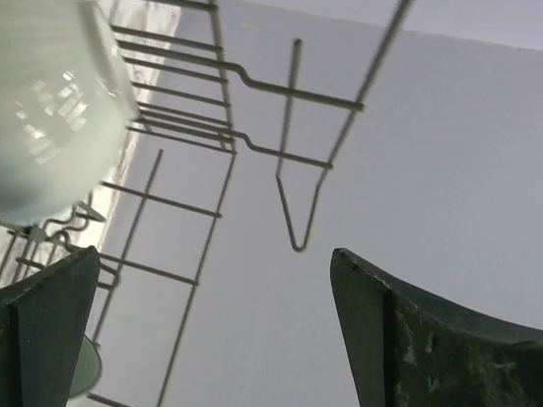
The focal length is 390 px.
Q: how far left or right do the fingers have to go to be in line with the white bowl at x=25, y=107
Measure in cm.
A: left 6.9 cm
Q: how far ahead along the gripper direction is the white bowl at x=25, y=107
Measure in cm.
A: 3.6 cm
